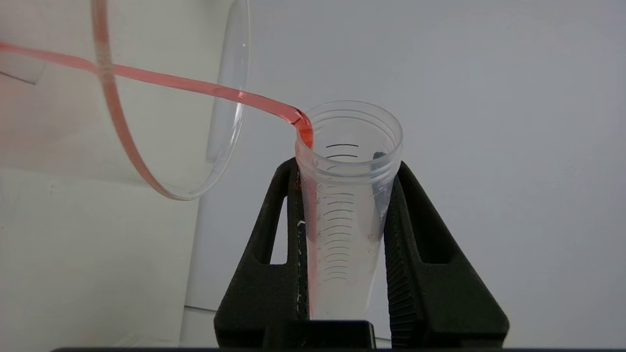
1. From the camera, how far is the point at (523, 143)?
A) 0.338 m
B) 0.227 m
A
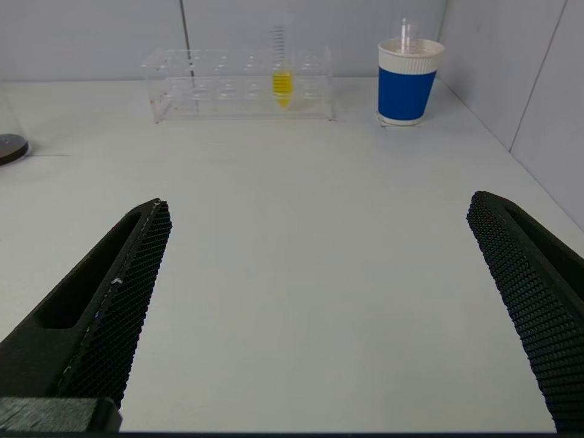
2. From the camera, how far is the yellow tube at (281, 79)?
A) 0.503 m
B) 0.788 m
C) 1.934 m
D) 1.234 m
A
